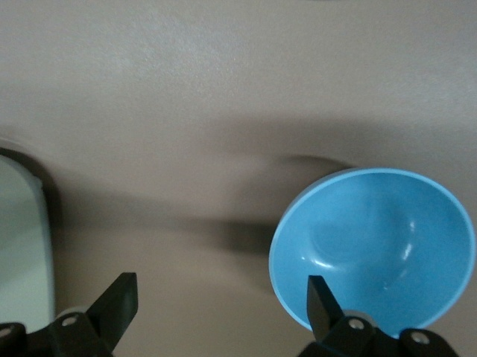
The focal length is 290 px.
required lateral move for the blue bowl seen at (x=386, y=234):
right
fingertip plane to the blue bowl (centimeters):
7.6
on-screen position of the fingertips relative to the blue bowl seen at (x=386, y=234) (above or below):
below
